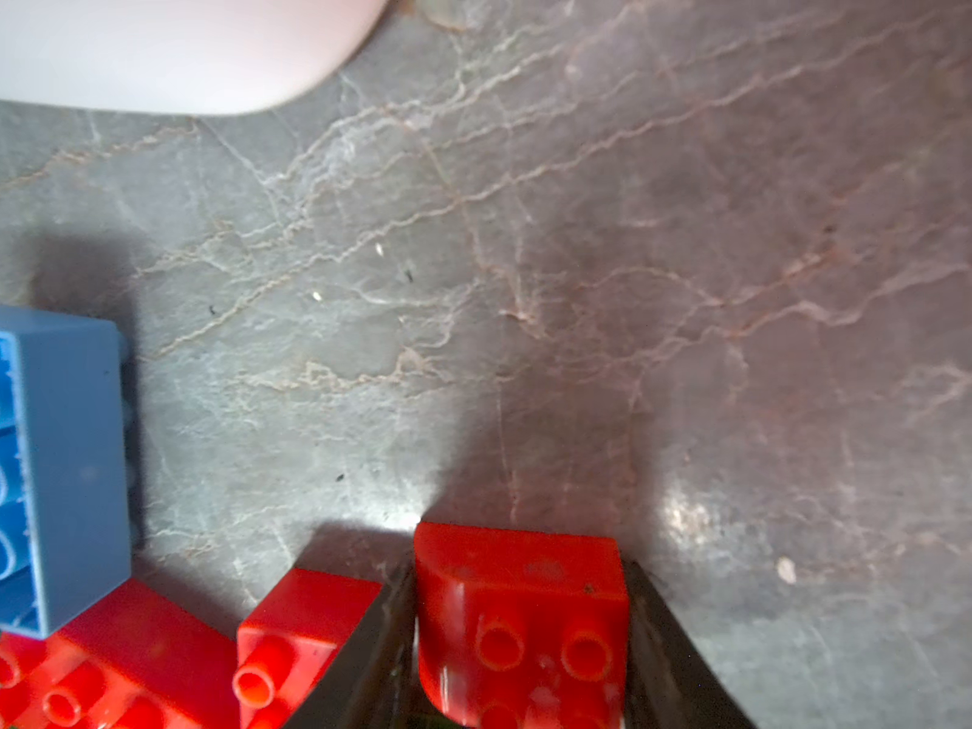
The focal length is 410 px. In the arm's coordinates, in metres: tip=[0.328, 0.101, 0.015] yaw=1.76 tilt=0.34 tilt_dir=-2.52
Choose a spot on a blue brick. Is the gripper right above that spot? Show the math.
Blue brick: at (31, 535)
Going straight down, the gripper lands at: (504, 587)
Error right in the image: about -0.096 m
Error up in the image: about 0.016 m
Image right, in the arm's axes = (cos(yaw), sin(yaw)) = (cos(1.76), sin(1.76)) = (-0.188, 0.982)
Image up, in the arm's axes = (-sin(yaw), cos(yaw)) = (-0.982, -0.188)
Move = error right * image right + error up * image up = -0.096 * (-0.188, 0.982) + 0.016 * (-0.982, -0.188) = (0.002, -0.097) m
Target = tip + move = (0.328, 0.101) + (0.002, -0.097) = (0.330, 0.004) m
Distance to move = sqrt(0.002^2 + (-0.097)^2) = 0.097 m
Lined up (within 0.02 m)? 0.097 >= 0.02, so no
